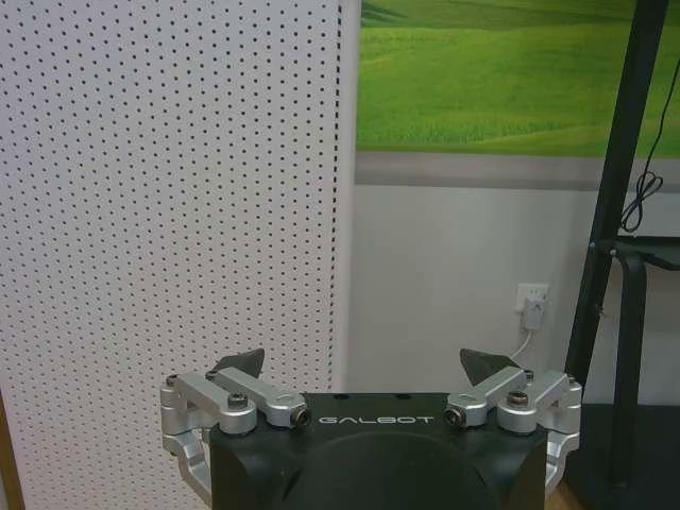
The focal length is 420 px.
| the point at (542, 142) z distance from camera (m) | 1.041 |
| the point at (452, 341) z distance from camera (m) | 1.197 |
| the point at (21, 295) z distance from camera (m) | 0.613 |
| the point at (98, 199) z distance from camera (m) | 0.572 |
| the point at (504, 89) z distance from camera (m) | 1.009 |
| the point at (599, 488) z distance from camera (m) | 0.906 |
